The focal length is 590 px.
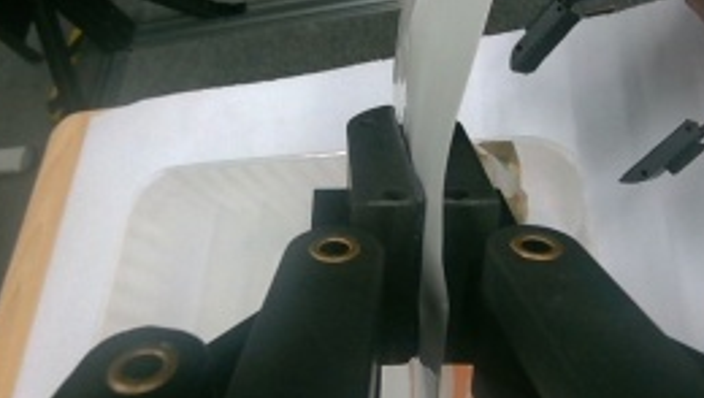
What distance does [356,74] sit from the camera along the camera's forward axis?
0.424 meters

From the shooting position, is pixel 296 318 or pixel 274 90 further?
pixel 274 90

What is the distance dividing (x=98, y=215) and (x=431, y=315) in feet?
1.399

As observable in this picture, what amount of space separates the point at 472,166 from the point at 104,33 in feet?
5.288

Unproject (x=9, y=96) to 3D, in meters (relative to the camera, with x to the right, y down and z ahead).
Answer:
(-0.993, -0.299, 1.696)

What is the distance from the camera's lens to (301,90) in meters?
0.437

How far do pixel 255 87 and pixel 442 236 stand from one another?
0.388 metres

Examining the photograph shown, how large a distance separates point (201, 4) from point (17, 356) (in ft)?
3.785

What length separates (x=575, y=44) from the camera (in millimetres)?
372

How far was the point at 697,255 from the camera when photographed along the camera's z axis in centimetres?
30.1

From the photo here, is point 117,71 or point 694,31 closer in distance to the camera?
point 694,31

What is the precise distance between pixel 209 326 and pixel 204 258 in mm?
40

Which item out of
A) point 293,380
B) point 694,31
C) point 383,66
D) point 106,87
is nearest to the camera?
point 293,380

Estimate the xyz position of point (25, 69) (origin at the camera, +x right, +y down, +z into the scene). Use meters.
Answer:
(-0.963, -0.384, 1.723)

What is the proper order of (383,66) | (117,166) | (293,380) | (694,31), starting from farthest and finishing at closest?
(117,166) → (383,66) → (694,31) → (293,380)

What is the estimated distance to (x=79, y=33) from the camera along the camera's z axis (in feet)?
5.172

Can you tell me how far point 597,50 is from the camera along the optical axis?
1.199 feet

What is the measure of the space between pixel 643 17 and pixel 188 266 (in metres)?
0.321

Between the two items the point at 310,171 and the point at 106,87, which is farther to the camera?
the point at 106,87

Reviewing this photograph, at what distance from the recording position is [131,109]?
49.3cm

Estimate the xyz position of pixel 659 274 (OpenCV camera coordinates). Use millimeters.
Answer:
(160, 39, 305)

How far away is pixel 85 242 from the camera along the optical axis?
1.489 ft

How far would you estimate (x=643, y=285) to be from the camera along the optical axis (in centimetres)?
30.6
